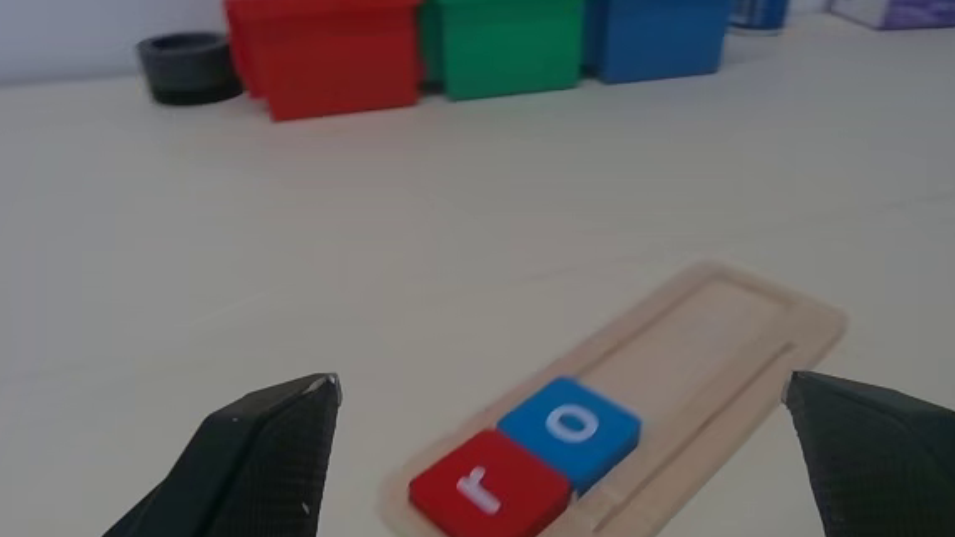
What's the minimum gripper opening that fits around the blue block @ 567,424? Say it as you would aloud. Three centimetres.
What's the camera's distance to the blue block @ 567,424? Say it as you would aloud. Twenty centimetres.
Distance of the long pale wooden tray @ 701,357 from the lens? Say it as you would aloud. Twenty-four centimetres.
